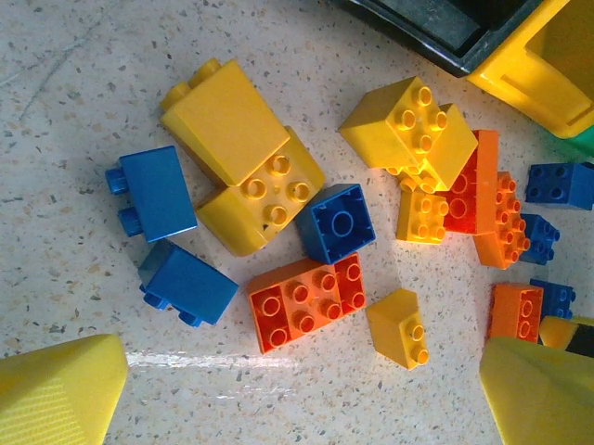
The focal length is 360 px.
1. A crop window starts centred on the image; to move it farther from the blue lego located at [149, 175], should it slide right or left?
right
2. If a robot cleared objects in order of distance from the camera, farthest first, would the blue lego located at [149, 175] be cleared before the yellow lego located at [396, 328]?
no
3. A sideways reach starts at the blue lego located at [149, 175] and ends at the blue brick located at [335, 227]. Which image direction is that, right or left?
right
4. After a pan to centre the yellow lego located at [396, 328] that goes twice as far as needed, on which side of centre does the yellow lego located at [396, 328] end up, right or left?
left
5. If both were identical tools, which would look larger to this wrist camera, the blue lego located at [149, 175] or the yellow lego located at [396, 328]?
the blue lego
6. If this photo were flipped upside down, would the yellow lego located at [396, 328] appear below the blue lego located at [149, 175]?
no
